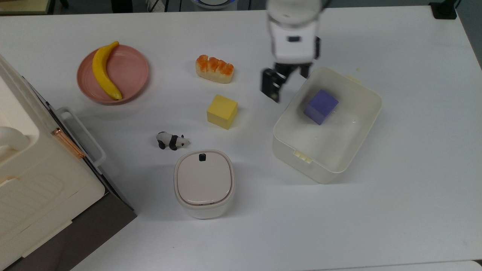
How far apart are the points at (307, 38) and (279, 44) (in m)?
0.045
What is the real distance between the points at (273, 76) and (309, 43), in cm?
11.5
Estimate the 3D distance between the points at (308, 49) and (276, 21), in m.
0.069
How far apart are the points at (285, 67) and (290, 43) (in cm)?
11.0
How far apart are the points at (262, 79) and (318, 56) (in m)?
0.144
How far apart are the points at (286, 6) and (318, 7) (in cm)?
5.4
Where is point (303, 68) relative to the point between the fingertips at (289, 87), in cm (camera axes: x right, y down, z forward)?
2.9, -4.0, -1.0
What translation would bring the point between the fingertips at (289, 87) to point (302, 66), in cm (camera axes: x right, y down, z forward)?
2.6, -4.3, -1.1
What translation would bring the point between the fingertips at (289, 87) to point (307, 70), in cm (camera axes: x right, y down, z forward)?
3.7, -3.3, -1.6
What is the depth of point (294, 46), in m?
0.534
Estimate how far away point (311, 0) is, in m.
0.499
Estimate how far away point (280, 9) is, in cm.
51.9
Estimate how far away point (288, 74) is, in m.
0.656
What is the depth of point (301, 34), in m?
0.537
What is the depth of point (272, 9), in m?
0.535
